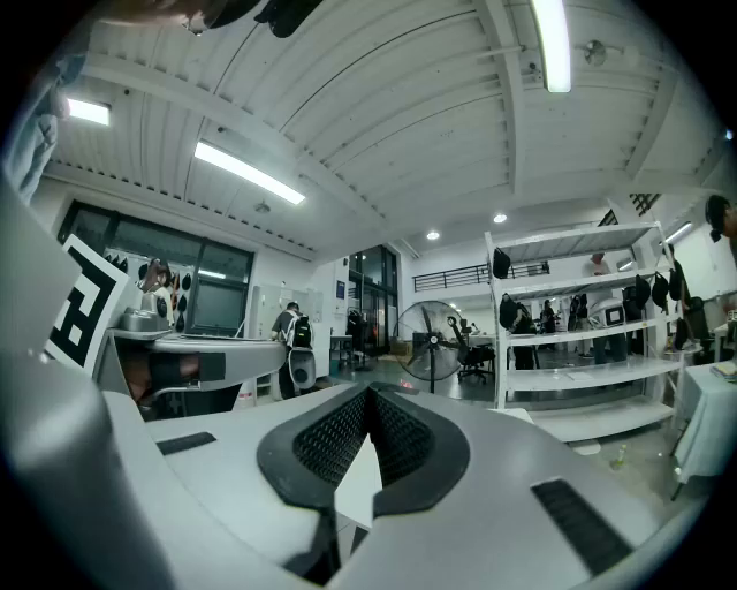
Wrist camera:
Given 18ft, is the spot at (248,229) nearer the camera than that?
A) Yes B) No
A) Yes
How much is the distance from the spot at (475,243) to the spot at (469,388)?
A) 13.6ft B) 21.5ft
B) 21.5ft
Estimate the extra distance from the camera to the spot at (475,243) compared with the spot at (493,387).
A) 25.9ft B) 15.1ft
B) 15.1ft
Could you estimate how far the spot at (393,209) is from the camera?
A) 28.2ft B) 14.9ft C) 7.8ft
C) 7.8ft
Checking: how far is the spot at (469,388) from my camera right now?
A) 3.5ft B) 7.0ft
B) 7.0ft
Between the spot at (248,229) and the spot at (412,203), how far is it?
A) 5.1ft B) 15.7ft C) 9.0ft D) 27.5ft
C) 9.0ft
